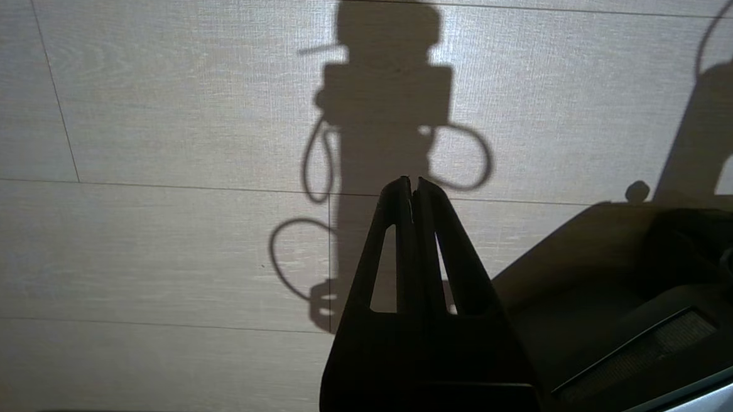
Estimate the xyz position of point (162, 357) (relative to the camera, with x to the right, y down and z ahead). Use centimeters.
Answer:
(-28.4, 21.2, 57.4)

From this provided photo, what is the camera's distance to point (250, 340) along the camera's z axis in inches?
21.77

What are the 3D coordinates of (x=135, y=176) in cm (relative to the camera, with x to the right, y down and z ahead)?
(-26.1, -3.4, 46.6)

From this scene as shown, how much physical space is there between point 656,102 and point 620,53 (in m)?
0.067

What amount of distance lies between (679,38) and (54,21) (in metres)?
0.607

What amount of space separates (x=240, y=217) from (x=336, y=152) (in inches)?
5.45

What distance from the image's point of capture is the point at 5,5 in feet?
1.326

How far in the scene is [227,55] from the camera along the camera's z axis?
41.1 cm

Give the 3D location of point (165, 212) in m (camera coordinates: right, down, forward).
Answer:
(-0.235, 0.008, 0.482)

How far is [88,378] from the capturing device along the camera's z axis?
0.599 m

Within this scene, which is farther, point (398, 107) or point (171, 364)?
point (171, 364)

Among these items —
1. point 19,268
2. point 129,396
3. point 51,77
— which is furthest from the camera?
point 129,396

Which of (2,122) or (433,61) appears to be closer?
(433,61)

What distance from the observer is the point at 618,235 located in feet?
1.540

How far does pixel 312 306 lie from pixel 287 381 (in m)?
0.139

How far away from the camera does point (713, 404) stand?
0.243 metres

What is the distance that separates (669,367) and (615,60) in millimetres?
288

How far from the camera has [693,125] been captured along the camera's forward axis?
419mm

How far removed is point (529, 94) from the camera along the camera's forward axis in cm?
41.4

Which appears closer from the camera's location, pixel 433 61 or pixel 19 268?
pixel 433 61

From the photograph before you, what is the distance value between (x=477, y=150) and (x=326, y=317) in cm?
28.1

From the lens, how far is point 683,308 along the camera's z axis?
0.937 ft

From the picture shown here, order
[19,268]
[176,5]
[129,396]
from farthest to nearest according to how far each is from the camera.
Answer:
1. [129,396]
2. [19,268]
3. [176,5]
